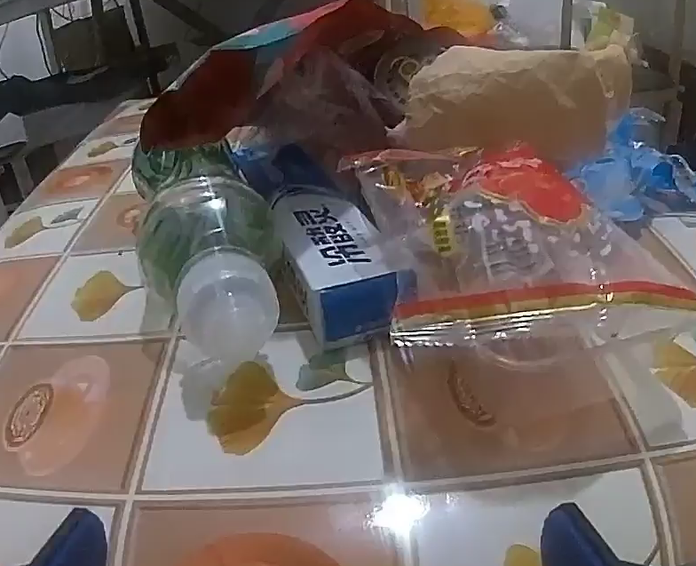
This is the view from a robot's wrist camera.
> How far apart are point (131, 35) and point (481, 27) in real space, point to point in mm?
The real-world distance between point (131, 35) and point (481, 27) is approximately 1412 millimeters.
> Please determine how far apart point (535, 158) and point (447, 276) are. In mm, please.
As the crow flies, point (535, 158) to point (447, 276) is 78 millimeters.
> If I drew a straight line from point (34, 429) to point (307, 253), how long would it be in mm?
The Euclidean distance from point (34, 429) to point (307, 253) measures 152 millimeters.
